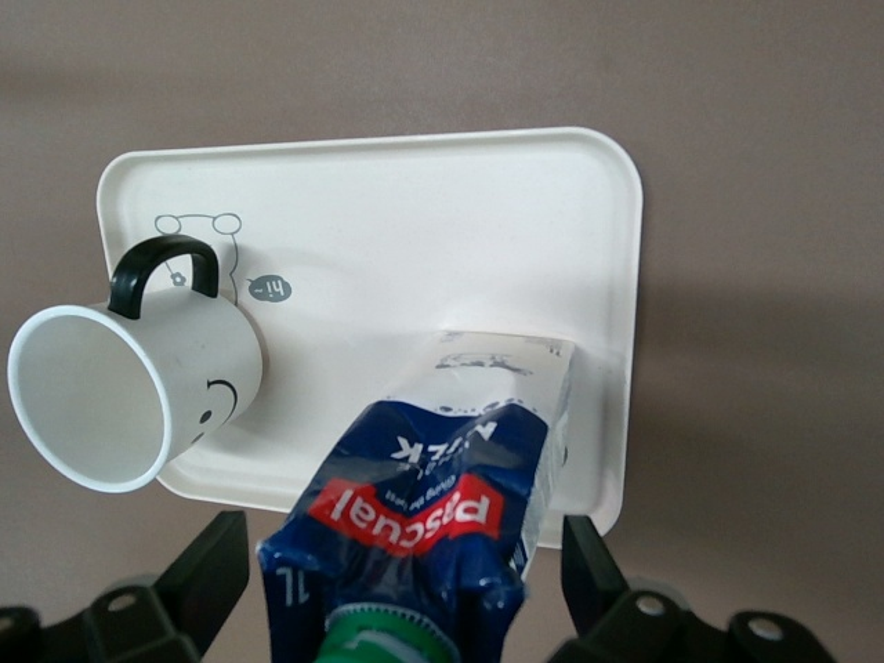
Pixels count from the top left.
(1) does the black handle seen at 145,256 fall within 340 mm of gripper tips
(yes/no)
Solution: yes
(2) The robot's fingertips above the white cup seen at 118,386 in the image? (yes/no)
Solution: no
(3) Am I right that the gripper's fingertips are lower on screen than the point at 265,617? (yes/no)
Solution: no
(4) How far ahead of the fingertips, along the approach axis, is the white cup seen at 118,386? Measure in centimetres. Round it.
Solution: 14 cm
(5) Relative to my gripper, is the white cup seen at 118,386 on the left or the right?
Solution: left
